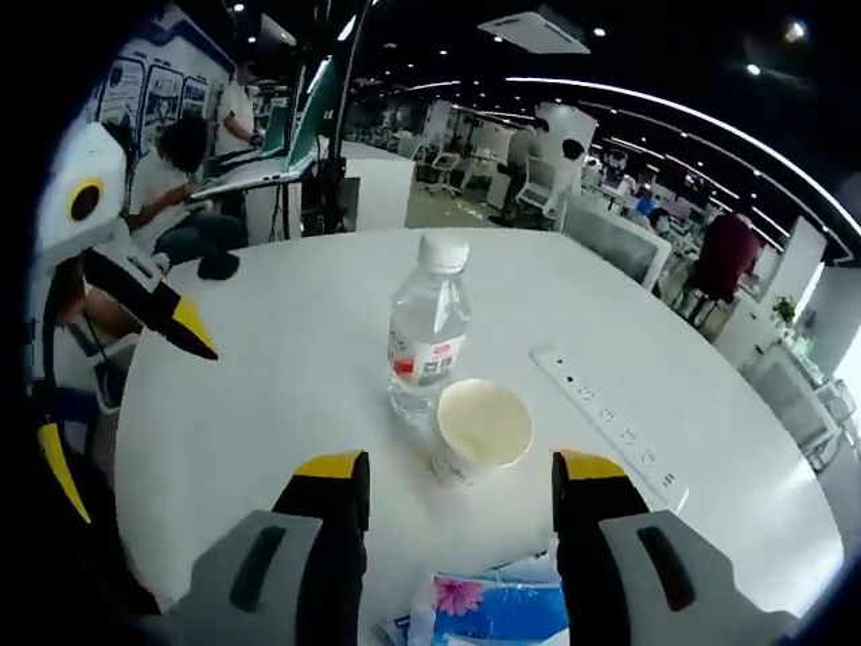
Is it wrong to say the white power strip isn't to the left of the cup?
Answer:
no
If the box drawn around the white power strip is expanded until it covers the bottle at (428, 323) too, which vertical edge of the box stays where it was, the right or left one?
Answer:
right
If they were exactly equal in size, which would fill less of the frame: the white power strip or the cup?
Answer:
the white power strip
